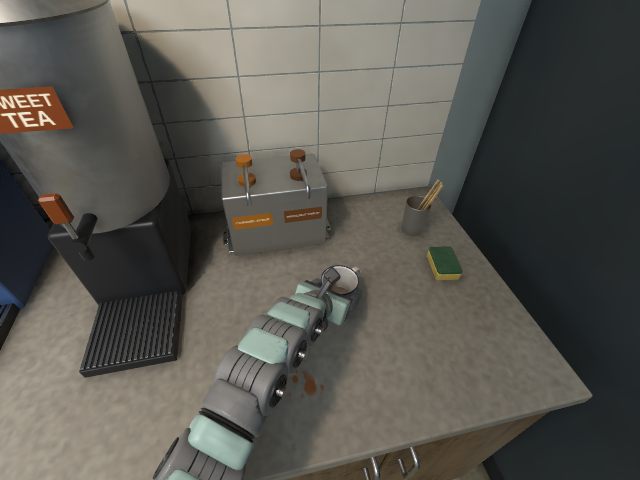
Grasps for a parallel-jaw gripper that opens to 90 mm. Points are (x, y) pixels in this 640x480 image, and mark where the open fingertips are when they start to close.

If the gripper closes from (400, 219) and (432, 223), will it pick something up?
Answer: No

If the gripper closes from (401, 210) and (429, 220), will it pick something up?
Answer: Yes

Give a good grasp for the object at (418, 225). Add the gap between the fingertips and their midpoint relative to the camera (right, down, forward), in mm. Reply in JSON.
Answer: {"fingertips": [[399, 212], [430, 221]], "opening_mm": 90, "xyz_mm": [269, -65, 963]}

